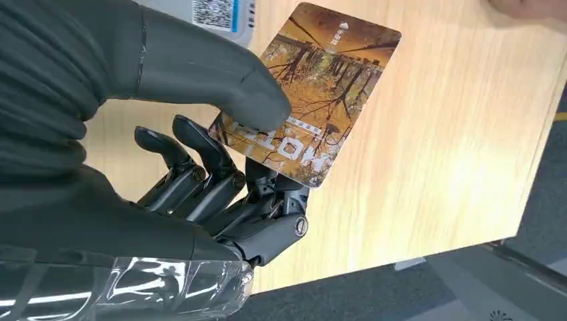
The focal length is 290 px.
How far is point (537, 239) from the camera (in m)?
2.059
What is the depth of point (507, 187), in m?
0.370
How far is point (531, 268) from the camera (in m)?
1.548
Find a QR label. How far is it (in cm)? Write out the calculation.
Location: (207, 20)
Edge pixels: (192, 15), (234, 15)
Apparent size = 234 - 192 = 42 px
Actual size ≈ 2.3 cm
Distance from the camera = focal length × actual size / apparent size = 290 × 2.3 / 42 = 15.9 cm
